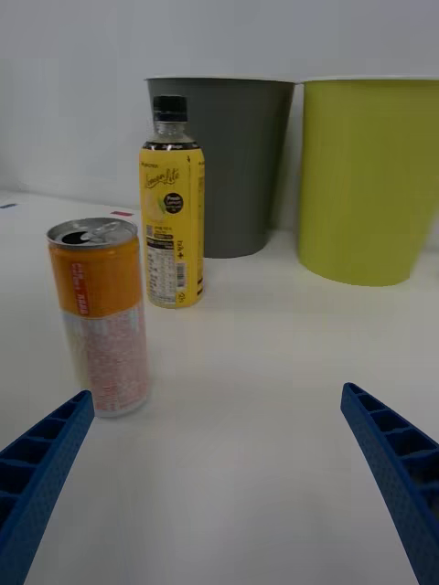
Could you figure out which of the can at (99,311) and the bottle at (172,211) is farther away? It would be the bottle.
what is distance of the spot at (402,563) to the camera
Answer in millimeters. 182 mm or so.
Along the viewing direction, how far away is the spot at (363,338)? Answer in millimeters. About 355 mm.
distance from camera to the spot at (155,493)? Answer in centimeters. It's roughly 21.1 cm from the lens.
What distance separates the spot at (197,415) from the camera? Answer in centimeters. About 26.4 cm.
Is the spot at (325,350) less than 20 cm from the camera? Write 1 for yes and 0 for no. 0
